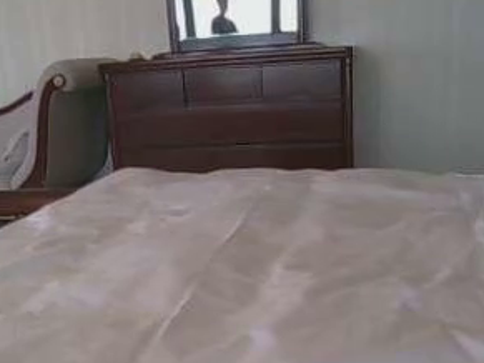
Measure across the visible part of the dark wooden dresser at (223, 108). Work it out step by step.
True span ≈ 112.4 cm
Opposite edges: (109, 110), (350, 106)
Span in the image = sqrt((350 - 109)^2 + (110 - 106)^2) = 241 px
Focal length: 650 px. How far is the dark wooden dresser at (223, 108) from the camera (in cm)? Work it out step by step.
Depth = focal length * true span / span in the image = 650 * 112.4 / 241 = 303.2 cm
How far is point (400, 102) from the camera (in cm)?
326.6
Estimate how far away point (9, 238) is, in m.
1.108
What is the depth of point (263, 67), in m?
2.902
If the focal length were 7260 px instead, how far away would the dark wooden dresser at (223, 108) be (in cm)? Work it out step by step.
Depth = focal length * true span / span in the image = 7260 * 112.4 / 241 = 3386.0 cm
